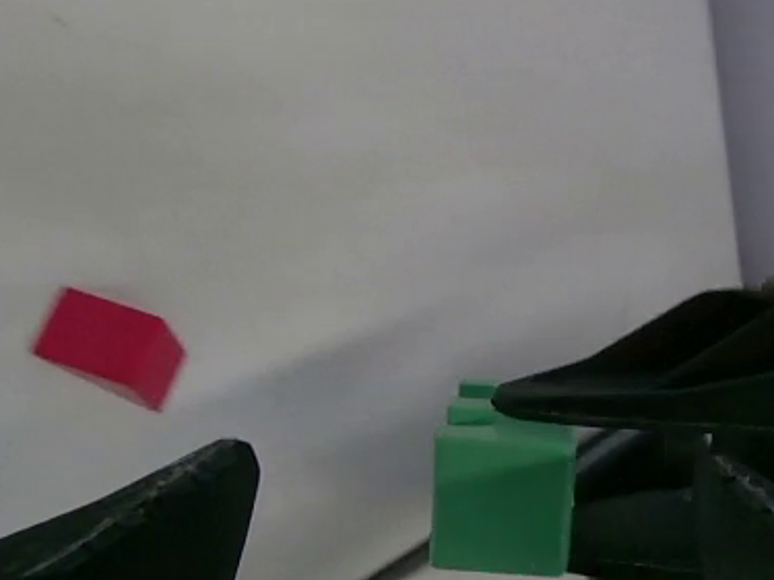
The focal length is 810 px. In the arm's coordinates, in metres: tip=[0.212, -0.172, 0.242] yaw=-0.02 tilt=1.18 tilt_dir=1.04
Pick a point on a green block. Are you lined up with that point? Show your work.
Green block: pixel (504, 473)
Spot straight below the gripper: (14, 440)
Error right in the picture ≈ 0.020 m
Error up in the picture ≈ -0.004 m
Picture right, in the arm's axes = (cos(yaw), sin(yaw)) = (cos(-0.02), sin(-0.02)) = (1.000, -0.020)
Picture up, in the arm's axes = (-sin(yaw), cos(yaw)) = (0.020, 1.000)
Move = error right × picture right + error up × picture up = 0.020 × (1.000, -0.020) + (-0.004) × (0.020, 1.000) = (0.020, -0.004) m
Target = tip + move = (0.212, -0.172) + (0.020, -0.004) = (0.232, -0.176) m
Length of the move = √(0.020² + (-0.004)²) = 0.02040 m
Lined up (within 0.02 m)? 0.02040 ≥ 0.02, so no
